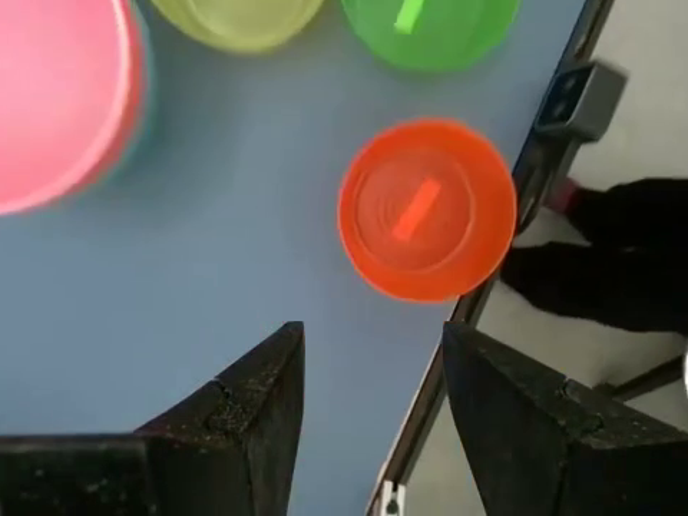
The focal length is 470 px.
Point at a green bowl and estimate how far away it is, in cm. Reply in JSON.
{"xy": [429, 35], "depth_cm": 32.8}
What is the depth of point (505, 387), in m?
0.075
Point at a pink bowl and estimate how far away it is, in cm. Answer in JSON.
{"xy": [7, 85], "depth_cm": 25.3}
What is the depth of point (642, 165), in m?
1.075
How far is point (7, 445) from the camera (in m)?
0.035
